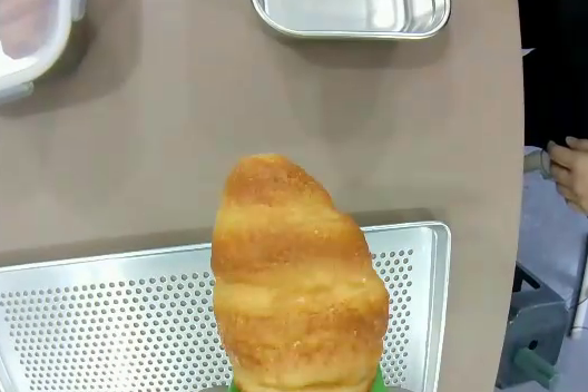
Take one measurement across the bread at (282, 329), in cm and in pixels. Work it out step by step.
True size ≈ 4.7 cm
Endpoints: (219, 332), (386, 326)
Size in the image = √((386 - 219)² + (332 - 326)²) = 167 px
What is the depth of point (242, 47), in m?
0.252
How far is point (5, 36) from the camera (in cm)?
19.6
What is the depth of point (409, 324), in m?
0.340
